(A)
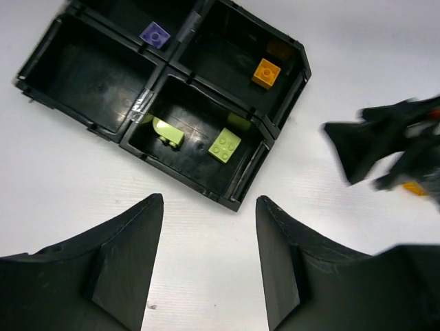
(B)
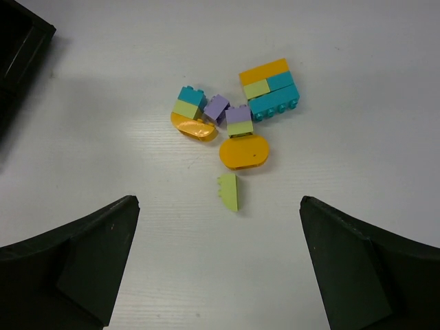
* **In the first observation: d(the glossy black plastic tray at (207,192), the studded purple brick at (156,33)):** 24.7 centimetres
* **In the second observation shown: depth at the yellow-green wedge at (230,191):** 33.7 centimetres
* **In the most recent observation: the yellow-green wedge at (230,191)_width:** 2.5 centimetres
